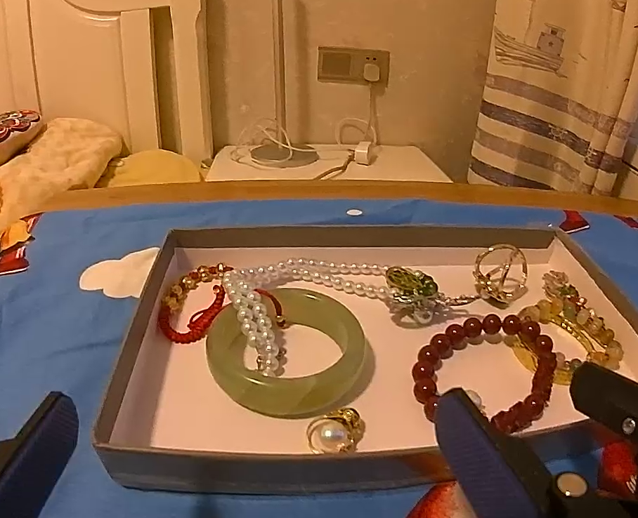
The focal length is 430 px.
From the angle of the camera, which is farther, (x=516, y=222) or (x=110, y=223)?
(x=516, y=222)

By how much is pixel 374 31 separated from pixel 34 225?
90.6cm

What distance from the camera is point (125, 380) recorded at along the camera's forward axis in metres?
0.172

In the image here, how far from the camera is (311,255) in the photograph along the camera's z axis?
11.59 inches

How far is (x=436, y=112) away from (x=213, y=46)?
58.7 centimetres

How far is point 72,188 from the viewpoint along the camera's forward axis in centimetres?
72.2

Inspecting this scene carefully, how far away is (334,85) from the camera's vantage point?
40.07 inches

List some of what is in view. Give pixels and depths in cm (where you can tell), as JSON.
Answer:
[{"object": "red cord bracelet", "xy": [187, 315]}, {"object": "dark red bead bracelet", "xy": [477, 368]}, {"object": "green jade bangle", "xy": [287, 352]}, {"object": "pearl necklace", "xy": [259, 304]}, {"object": "shallow grey tray", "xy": [124, 368], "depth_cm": 17.4}]

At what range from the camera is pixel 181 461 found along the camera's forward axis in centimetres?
13.6

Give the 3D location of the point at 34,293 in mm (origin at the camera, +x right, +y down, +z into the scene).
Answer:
(-193, 22, 249)

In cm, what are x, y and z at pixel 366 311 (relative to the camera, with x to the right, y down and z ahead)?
(2.9, 3.1, 25.9)

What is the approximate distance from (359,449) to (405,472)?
30mm

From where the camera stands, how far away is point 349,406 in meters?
0.197

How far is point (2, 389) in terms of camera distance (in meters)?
0.179

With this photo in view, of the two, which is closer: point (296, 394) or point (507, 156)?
point (296, 394)

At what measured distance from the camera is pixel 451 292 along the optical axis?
28.0 centimetres

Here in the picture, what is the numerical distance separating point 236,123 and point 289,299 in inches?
35.37

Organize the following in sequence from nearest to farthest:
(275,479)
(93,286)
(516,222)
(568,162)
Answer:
1. (275,479)
2. (93,286)
3. (516,222)
4. (568,162)
